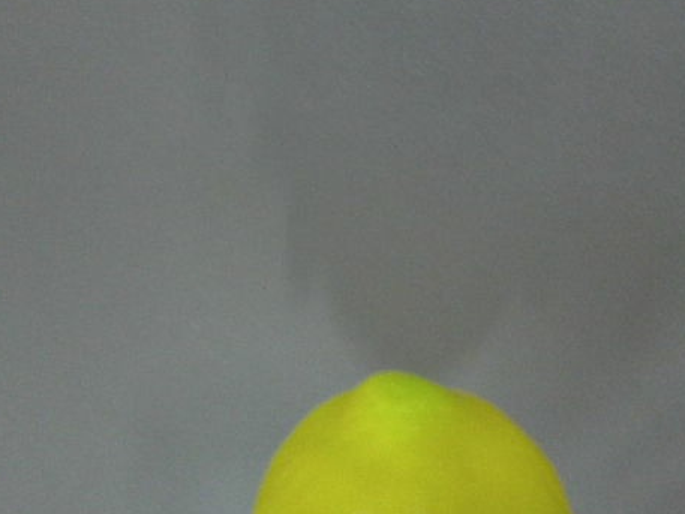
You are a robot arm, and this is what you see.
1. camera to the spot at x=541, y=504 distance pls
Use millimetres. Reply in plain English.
The spot at x=541, y=504 sits 129 millimetres from the camera.
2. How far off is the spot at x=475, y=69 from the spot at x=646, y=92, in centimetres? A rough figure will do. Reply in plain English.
The Euclidean distance from the spot at x=646, y=92 to the spot at x=475, y=69 measures 4 centimetres.
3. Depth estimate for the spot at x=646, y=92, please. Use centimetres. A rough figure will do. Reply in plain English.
The spot at x=646, y=92 sits 18 centimetres from the camera.
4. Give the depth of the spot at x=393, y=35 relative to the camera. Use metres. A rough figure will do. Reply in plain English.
From where the picture was taken, the spot at x=393, y=35 is about 0.18 metres away.
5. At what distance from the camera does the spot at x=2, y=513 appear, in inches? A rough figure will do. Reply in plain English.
From the viewpoint of this photo, the spot at x=2, y=513 is 9 inches away.
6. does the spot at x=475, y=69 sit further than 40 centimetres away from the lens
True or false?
False
